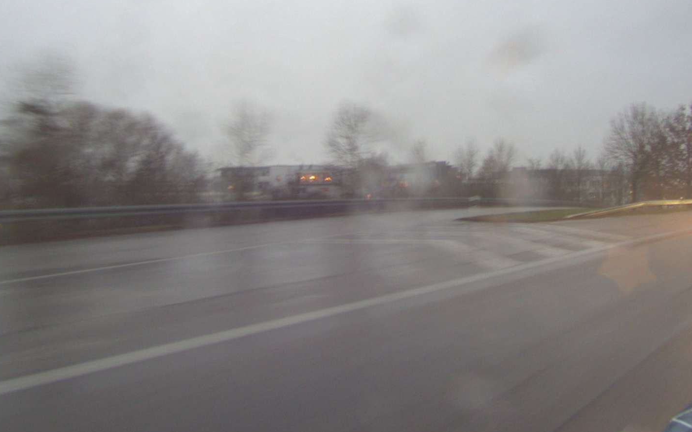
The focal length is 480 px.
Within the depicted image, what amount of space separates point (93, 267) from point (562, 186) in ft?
238

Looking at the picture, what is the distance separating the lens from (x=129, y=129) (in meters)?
42.5

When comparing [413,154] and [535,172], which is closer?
[413,154]

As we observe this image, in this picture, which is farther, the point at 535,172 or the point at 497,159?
the point at 535,172

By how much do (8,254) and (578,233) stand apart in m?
15.5

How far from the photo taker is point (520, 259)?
33.4 feet

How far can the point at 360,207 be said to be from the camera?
1096 inches

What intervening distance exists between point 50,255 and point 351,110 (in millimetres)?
24216

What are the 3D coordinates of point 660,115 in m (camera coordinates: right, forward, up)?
(24.23, 39.59, 7.61)

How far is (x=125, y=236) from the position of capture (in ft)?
42.8

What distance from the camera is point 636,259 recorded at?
10472 mm

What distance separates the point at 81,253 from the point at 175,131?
106 feet

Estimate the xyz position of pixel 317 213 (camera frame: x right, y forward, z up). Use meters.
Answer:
(-1.48, 24.05, 0.14)

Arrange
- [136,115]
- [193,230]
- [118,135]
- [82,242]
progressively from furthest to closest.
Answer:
[136,115], [118,135], [193,230], [82,242]

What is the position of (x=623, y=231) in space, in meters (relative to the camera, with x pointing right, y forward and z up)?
(8.82, 16.50, -0.45)

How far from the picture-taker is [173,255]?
9939mm

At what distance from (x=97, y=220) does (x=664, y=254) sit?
54.3 feet

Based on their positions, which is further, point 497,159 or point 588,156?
point 588,156

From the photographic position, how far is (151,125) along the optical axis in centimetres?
3891

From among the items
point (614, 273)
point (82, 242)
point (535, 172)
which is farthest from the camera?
point (535, 172)

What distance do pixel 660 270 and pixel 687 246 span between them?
483 cm

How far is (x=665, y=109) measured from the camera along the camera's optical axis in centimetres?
3935

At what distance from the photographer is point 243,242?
1220cm
